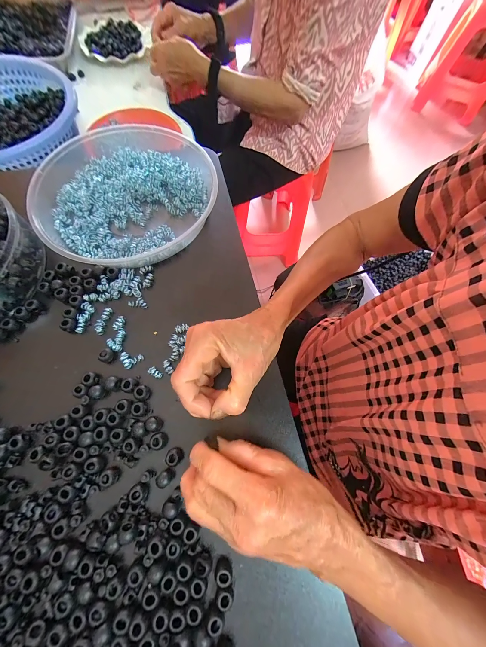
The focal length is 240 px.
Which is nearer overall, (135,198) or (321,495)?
(321,495)

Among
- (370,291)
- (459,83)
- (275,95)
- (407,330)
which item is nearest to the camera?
(407,330)

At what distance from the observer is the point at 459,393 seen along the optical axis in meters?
0.178

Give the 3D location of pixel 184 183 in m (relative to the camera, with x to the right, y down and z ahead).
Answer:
(-0.083, -0.200, 0.347)

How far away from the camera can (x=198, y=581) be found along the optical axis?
0.202 meters

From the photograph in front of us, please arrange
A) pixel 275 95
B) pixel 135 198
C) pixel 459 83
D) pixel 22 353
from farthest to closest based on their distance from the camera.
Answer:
pixel 459 83 → pixel 275 95 → pixel 135 198 → pixel 22 353

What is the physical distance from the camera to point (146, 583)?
7.89 inches

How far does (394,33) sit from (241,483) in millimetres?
2475

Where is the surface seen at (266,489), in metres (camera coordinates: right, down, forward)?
(0.016, 0.115, 0.168)

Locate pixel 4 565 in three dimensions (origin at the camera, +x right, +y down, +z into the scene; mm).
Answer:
(-198, 201, 202)

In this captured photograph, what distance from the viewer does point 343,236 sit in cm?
32.1

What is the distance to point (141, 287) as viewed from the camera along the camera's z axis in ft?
0.990

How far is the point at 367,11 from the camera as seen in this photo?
44.6 centimetres

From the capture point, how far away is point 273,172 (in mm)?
708

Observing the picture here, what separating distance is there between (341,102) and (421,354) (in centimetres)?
71.7

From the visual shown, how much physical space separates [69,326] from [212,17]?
0.867 m

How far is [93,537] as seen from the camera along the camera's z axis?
0.684 feet

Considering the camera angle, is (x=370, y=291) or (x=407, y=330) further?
(x=370, y=291)

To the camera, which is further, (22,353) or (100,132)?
(100,132)

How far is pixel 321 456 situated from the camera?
0.386 m

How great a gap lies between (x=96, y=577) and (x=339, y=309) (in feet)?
2.542

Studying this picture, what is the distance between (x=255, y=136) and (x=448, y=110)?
1.834 m

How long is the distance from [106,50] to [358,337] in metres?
0.960
